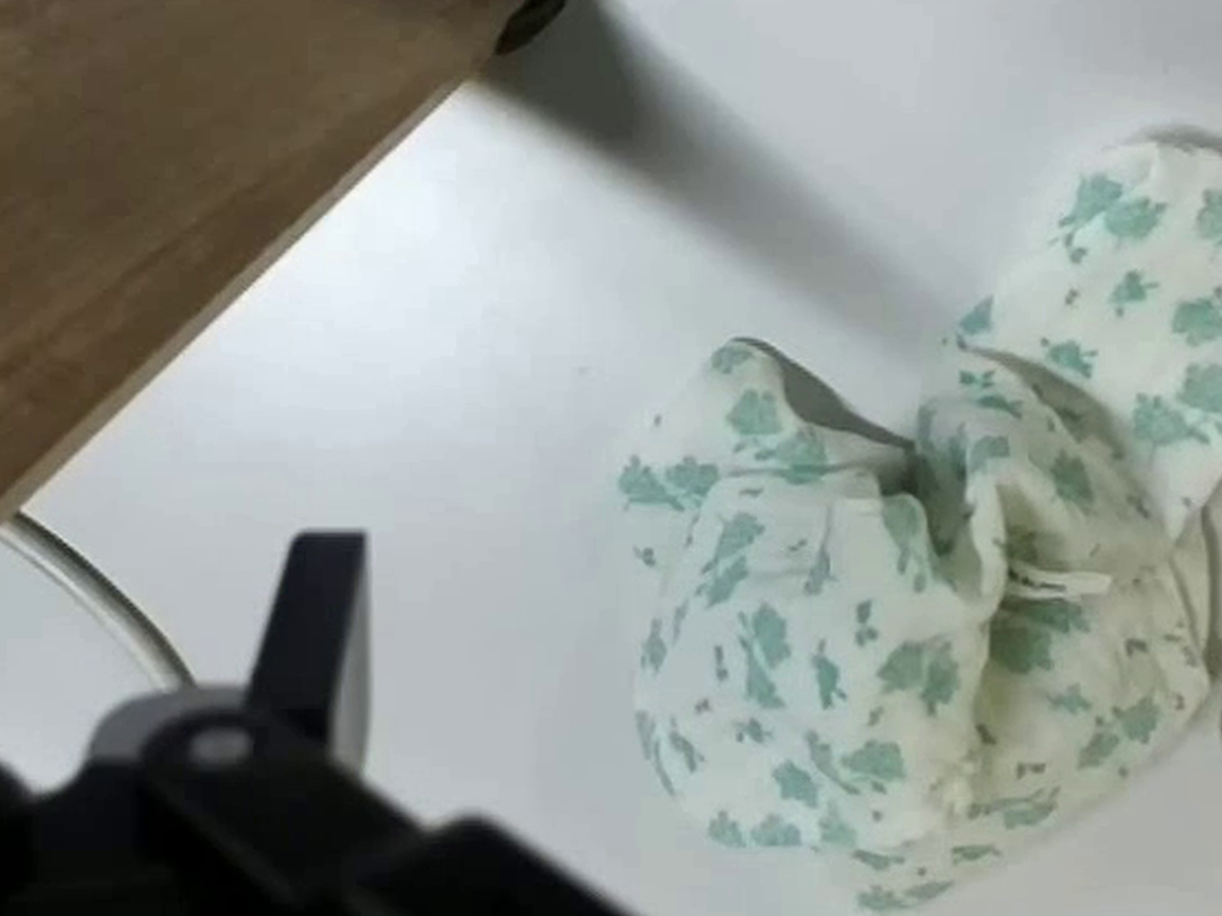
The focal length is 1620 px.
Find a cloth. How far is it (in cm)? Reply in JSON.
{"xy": [925, 604], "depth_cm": 35.0}
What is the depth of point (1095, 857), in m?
0.453
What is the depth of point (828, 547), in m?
0.365
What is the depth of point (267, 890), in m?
0.099
